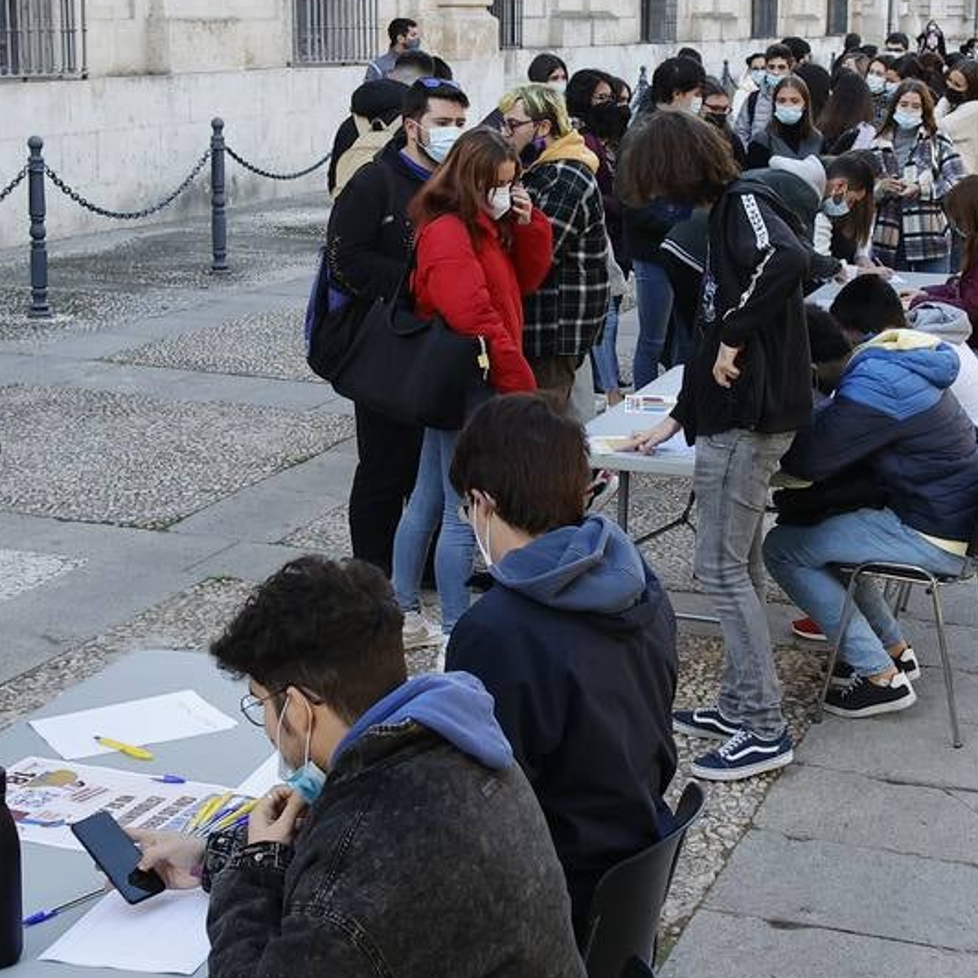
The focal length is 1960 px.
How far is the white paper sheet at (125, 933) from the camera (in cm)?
285.0
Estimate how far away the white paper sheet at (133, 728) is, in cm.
369.6
